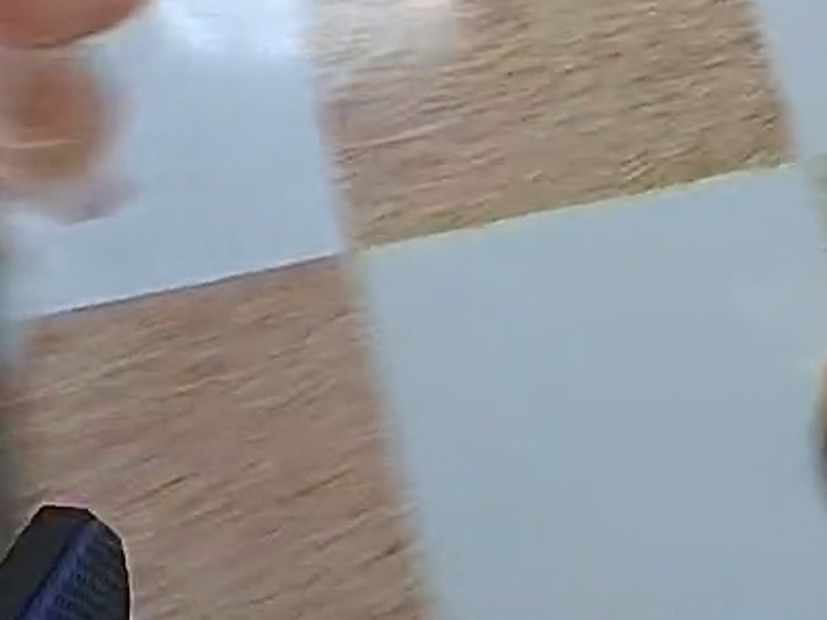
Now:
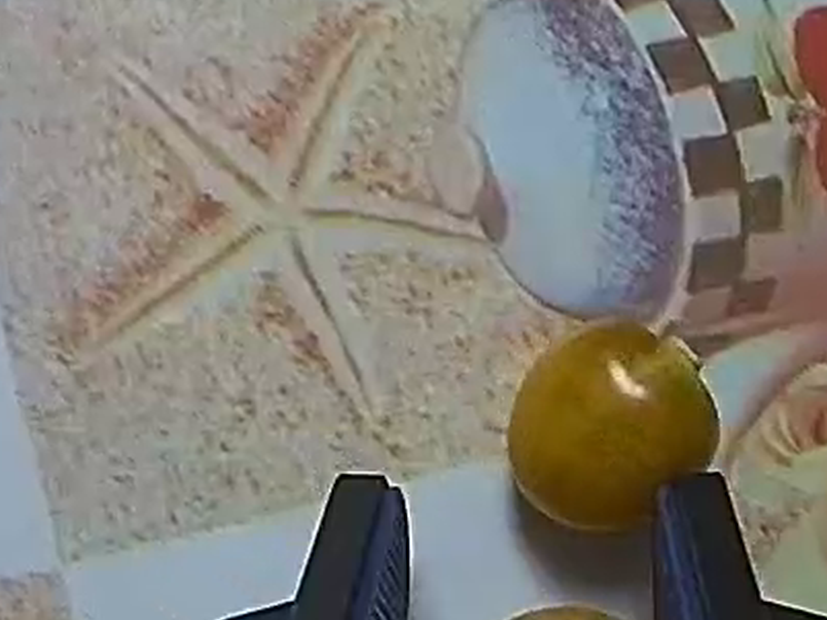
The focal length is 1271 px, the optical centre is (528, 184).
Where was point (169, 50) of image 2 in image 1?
out of view
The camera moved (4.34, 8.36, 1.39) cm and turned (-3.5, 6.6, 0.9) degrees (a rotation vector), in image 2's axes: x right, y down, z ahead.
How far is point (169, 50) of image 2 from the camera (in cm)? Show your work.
Match in image 1: out of view, so can't triangulate
Depth by eye ≈ 14.0 cm
